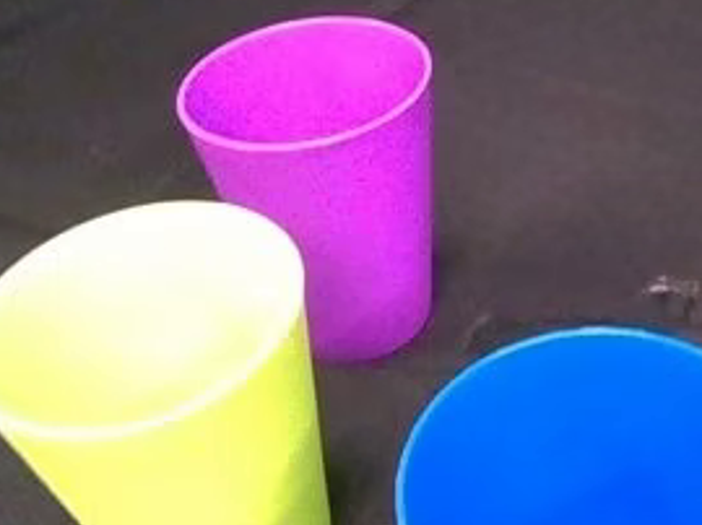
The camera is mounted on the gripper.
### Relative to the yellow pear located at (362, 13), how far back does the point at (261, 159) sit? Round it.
The camera can't see the yellow pear from here.

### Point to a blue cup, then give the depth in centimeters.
(604, 487), 20 cm

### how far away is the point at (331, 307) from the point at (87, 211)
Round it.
13 cm

